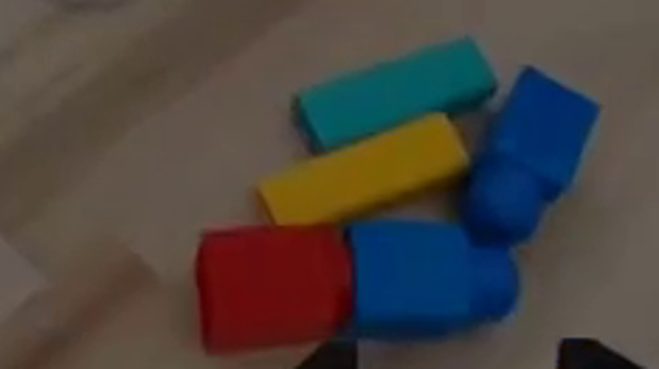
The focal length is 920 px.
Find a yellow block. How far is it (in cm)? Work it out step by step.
Position in the image: (384, 170)
Endpoints: (270, 211), (460, 141)
Span in pixels = √((460 − 270)² + (211 − 141)²) = 202 px
Real span ≈ 7.3 cm
Distance = focal length × real span ÷ span in pixels = 920 × 7.3 ÷ 202 = 33.2 cm
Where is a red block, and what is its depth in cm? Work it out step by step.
Position in the image: (271, 271)
Endpoints: (200, 293), (351, 277)
Span in pixels = √((351 − 200)² + (293 − 277)²) = 152 px
Real span ≈ 4.6 cm
Distance = focal length × real span ÷ span in pixels = 920 × 4.6 ÷ 152 = 27.8 cm
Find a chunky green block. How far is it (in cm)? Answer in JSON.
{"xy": [364, 102], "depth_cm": 32.8}
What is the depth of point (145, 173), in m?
0.313
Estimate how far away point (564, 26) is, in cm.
38.0
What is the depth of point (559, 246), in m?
0.342
